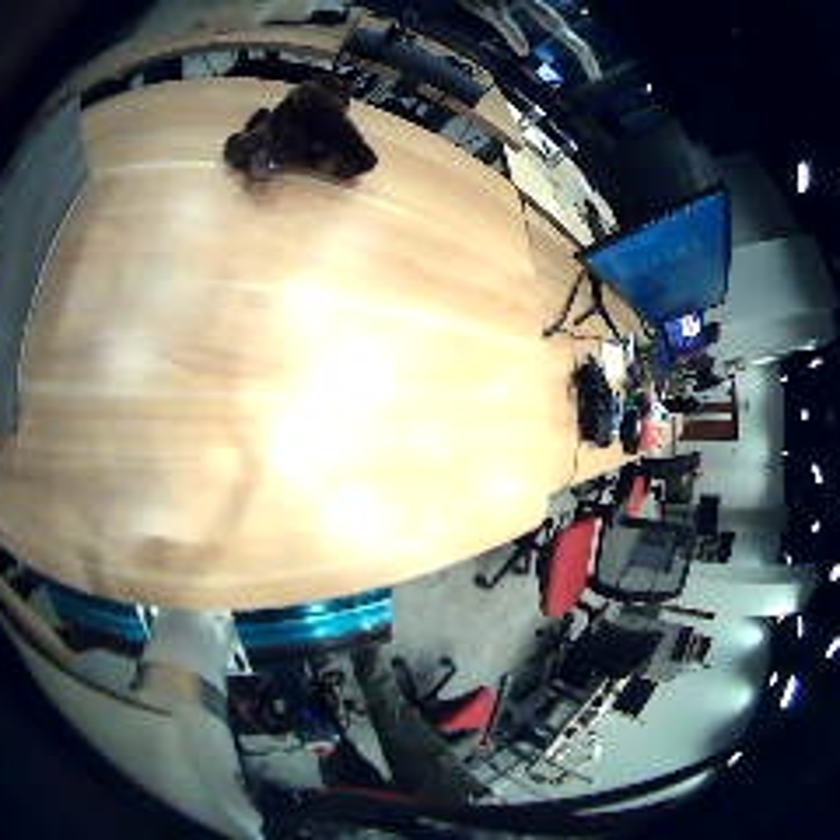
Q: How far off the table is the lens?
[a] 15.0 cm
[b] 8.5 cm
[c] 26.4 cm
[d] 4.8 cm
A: c
